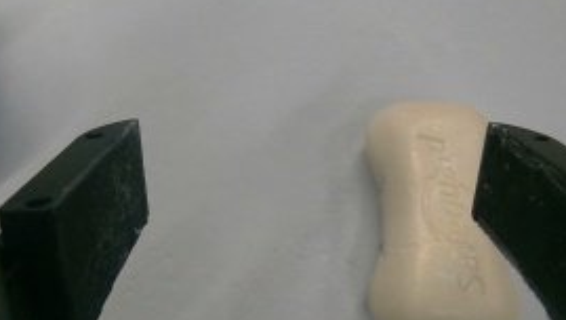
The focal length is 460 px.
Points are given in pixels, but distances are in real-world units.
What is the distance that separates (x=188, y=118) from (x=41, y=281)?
0.14 metres

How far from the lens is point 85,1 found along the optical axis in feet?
0.73

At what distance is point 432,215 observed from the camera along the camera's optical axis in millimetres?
156

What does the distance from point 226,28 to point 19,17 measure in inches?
3.97

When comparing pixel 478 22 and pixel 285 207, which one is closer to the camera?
pixel 285 207

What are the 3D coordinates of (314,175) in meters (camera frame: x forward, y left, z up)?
(0.193, -0.013, -0.007)

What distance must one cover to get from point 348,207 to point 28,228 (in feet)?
0.45

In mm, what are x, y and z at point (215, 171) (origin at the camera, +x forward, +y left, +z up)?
(194, 29, -5)

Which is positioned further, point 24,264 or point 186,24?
point 186,24

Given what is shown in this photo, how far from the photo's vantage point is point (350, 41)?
0.21m

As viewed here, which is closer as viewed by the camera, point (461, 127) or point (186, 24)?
point (461, 127)

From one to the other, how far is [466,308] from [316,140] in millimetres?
88

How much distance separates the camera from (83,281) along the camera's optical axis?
7.7 cm

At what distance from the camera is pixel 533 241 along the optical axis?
3.36 inches

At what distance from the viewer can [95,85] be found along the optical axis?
208mm

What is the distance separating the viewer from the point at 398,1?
0.22 metres

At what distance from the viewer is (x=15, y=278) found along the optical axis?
7.0 cm

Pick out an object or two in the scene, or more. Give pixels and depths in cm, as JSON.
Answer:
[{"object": "soap bar", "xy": [436, 232], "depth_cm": 15.5}]
